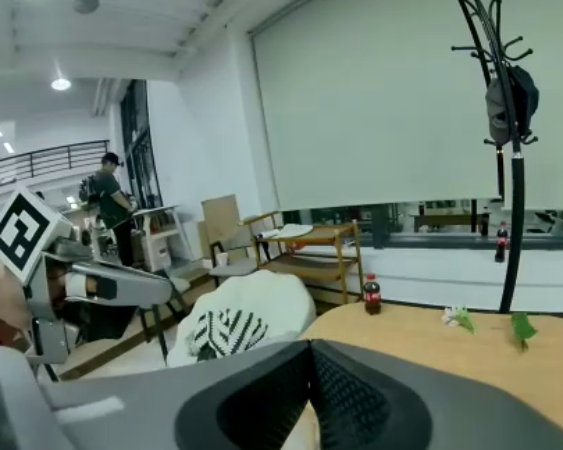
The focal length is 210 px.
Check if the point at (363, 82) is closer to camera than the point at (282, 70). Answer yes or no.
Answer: yes
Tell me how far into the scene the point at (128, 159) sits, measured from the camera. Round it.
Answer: 5.4 metres
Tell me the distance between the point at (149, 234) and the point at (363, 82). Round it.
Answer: 2.6 metres
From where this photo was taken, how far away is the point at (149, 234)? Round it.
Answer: 2.3 metres
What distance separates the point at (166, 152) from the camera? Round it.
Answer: 2.9 metres
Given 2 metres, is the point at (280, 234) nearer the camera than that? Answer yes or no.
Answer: yes
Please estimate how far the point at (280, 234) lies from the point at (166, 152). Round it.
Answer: 2.6 metres
